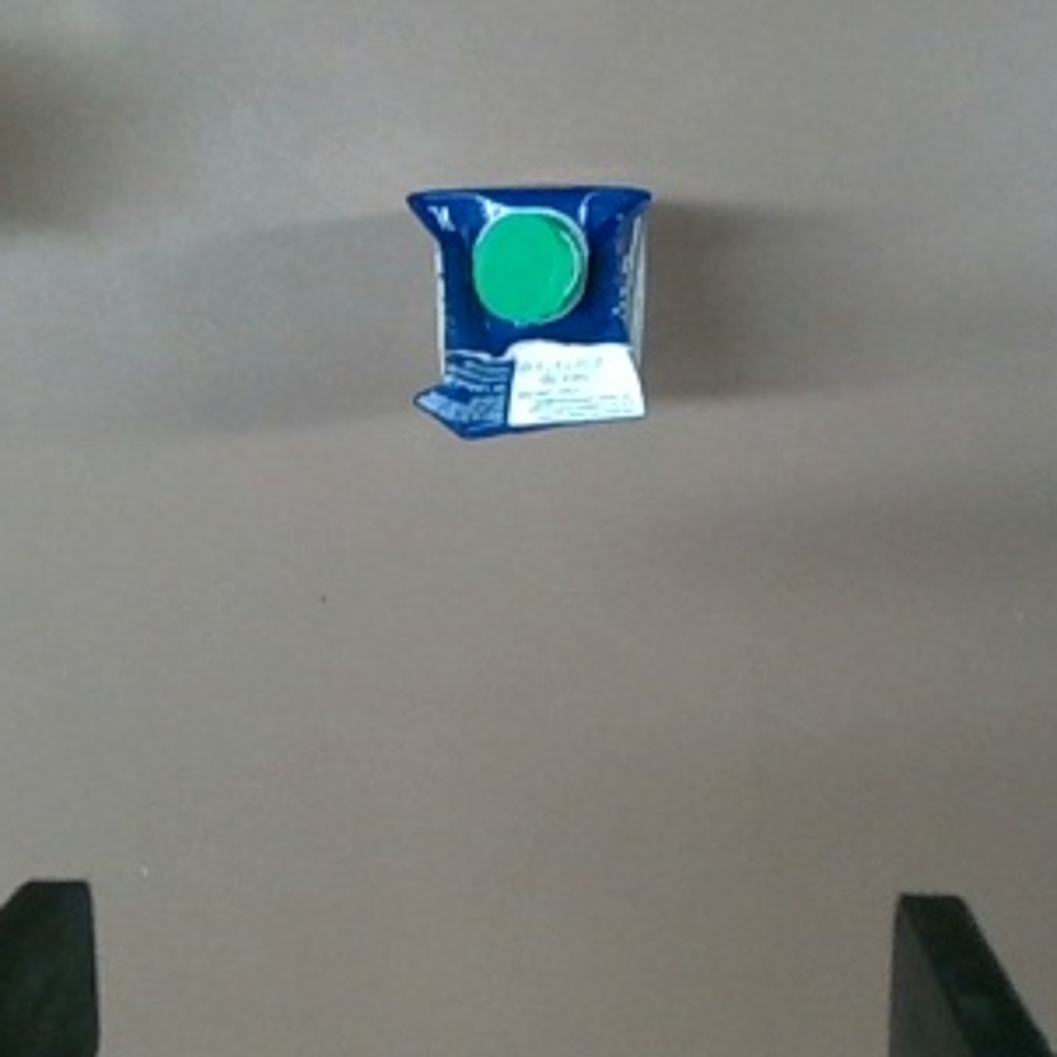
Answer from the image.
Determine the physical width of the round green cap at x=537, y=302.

Approx. 3.2 centimetres

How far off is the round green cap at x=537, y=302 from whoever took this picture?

Approx. 37.7 centimetres

